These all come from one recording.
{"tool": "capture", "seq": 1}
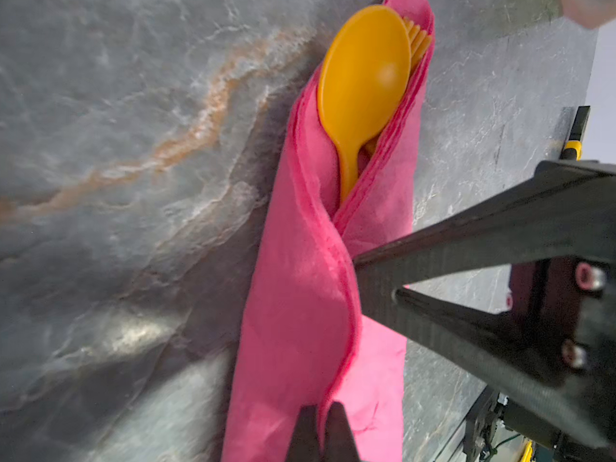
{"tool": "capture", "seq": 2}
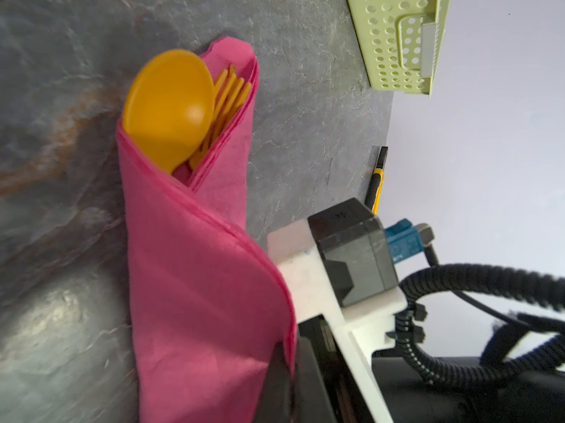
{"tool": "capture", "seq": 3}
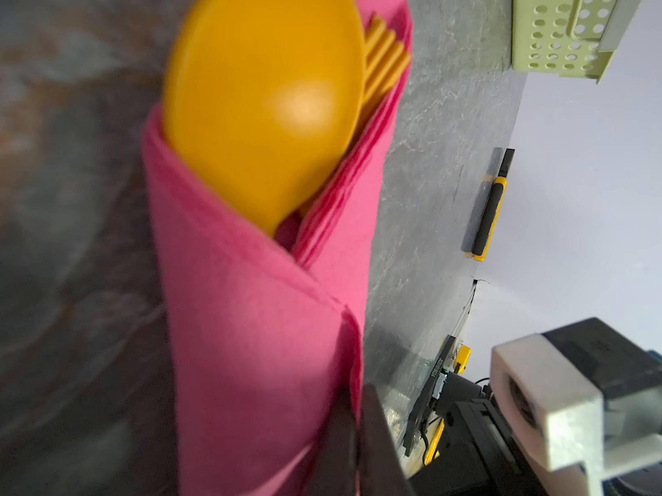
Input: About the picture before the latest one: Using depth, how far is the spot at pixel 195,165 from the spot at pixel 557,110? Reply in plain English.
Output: Straight-line distance, the spot at pixel 195,165 to the spot at pixel 557,110: 697 mm.
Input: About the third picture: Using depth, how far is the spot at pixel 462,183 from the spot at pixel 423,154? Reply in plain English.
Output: As the crow flies, the spot at pixel 462,183 to the spot at pixel 423,154 is 120 mm.
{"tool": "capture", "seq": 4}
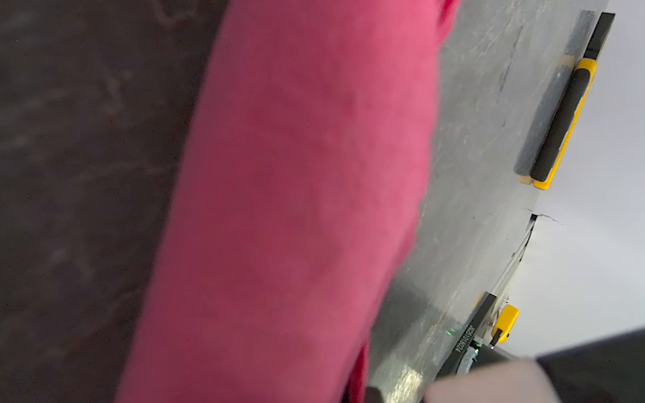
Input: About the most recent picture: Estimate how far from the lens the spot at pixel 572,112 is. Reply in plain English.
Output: The spot at pixel 572,112 lies at roughly 343 mm from the camera.
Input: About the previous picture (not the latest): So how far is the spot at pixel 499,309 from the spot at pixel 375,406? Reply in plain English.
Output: The actual distance between the spot at pixel 499,309 and the spot at pixel 375,406 is close to 665 mm.
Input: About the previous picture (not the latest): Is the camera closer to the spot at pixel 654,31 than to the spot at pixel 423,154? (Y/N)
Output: N.
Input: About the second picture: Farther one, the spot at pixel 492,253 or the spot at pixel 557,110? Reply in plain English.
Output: Of the pair the spot at pixel 492,253 and the spot at pixel 557,110, the one farther out is the spot at pixel 492,253.
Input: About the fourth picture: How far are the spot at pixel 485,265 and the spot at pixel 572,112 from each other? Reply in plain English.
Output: The direct distance between the spot at pixel 485,265 and the spot at pixel 572,112 works out to 168 mm.
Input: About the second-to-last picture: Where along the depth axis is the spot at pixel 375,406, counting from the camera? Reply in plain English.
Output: Looking through the camera, the spot at pixel 375,406 is about 78 mm away.
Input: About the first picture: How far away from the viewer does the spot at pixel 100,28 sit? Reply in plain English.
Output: Relative to the camera, the spot at pixel 100,28 sits at a depth of 76 mm.
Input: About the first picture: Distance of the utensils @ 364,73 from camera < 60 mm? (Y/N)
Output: N.
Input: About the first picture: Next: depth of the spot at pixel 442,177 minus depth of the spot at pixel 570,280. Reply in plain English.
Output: Subtracting the depth of the spot at pixel 570,280 from that of the spot at pixel 442,177 gives 118 mm.
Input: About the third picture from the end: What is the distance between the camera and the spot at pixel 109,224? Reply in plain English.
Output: The camera is separated from the spot at pixel 109,224 by 101 mm.
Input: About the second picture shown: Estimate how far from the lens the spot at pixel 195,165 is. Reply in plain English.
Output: In camera coordinates, the spot at pixel 195,165 has a depth of 118 mm.
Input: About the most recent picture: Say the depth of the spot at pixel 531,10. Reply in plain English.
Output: The spot at pixel 531,10 sits 176 mm from the camera.
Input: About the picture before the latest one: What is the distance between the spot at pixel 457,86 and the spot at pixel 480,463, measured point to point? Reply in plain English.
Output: distance from the spot at pixel 457,86 to the spot at pixel 480,463 is roughly 196 mm
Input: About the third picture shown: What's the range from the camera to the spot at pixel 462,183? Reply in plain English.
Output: The camera is separated from the spot at pixel 462,183 by 245 mm.
